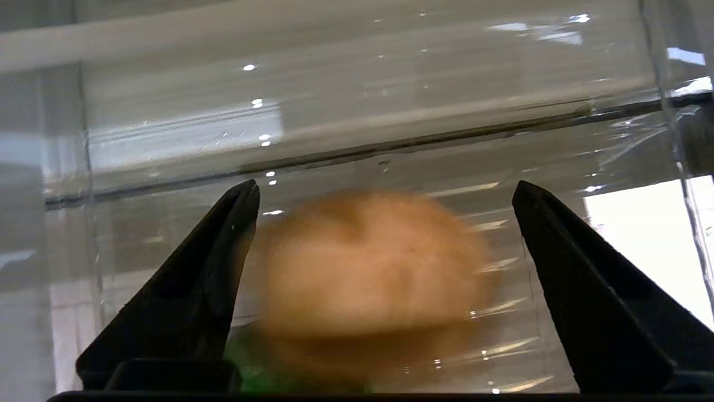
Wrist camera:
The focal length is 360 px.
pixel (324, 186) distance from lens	25.9 centimetres
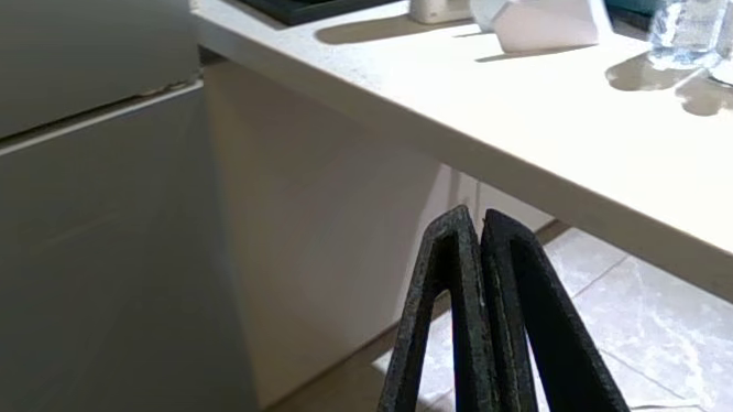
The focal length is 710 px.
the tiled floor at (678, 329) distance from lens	155.0 centimetres
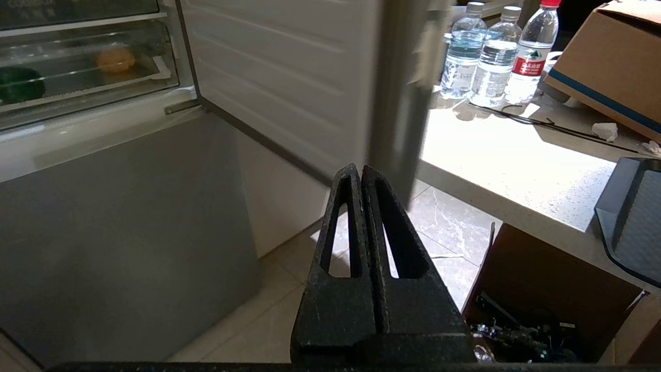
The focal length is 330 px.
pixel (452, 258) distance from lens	142.8 centimetres
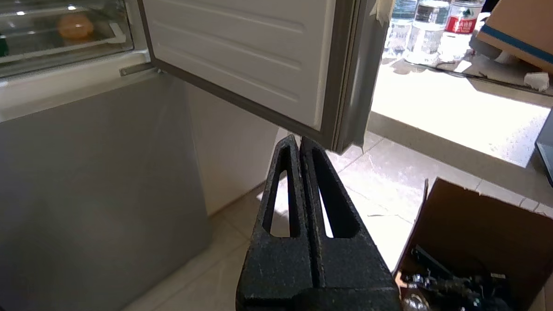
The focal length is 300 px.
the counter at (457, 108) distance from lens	52.1 centimetres
